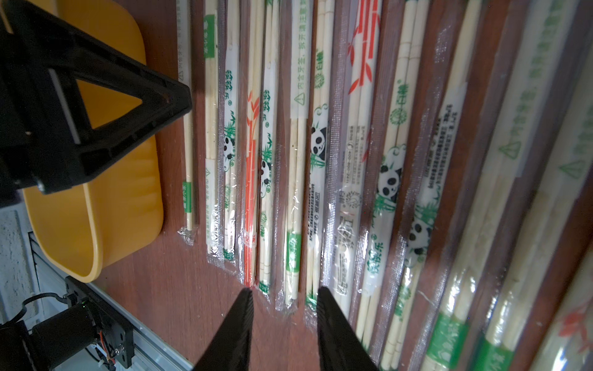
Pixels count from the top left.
What depth would a depth sensor at the camera report for the surface at (475, 25)?
A) 88 millimeters
B) 190 millimeters
C) 877 millimeters
D) 408 millimeters
A) 88 millimeters
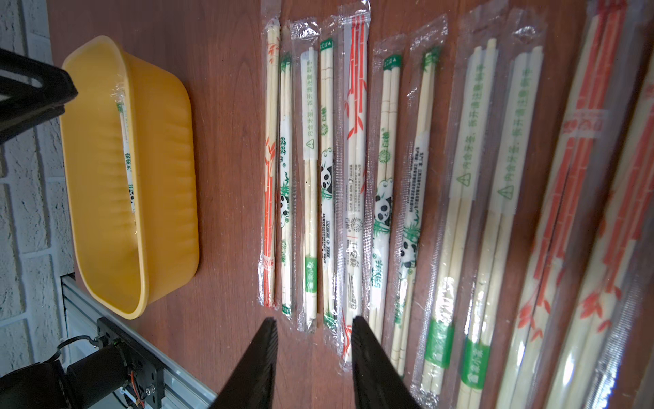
What depth would a depth sensor at the camera report for the surface at (382, 307)?
A) 105 millimeters
B) 158 millimeters
C) 46 millimeters
D) 70 millimeters
B) 158 millimeters
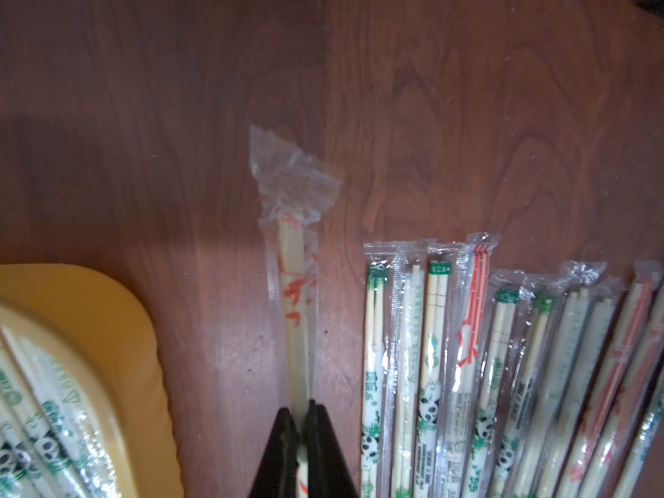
What depth would a depth sensor at the camera report for the surface at (6, 74)?
A) 53 millimeters
B) 105 millimeters
B) 105 millimeters
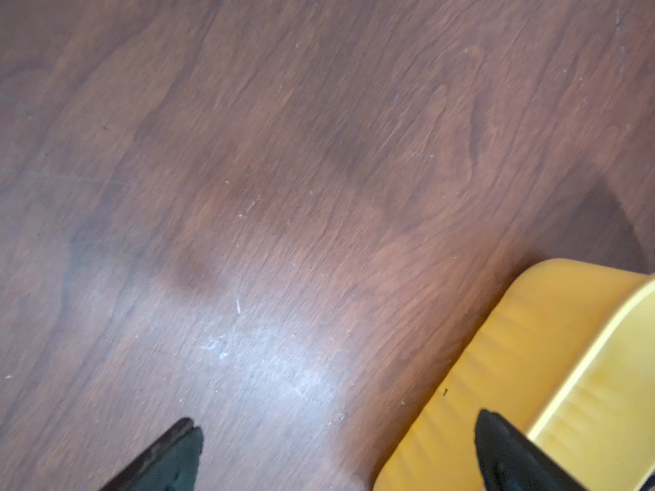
What depth would a depth sensor at the camera report for the surface at (360, 48)?
A) 269 millimeters
B) 128 millimeters
B) 128 millimeters
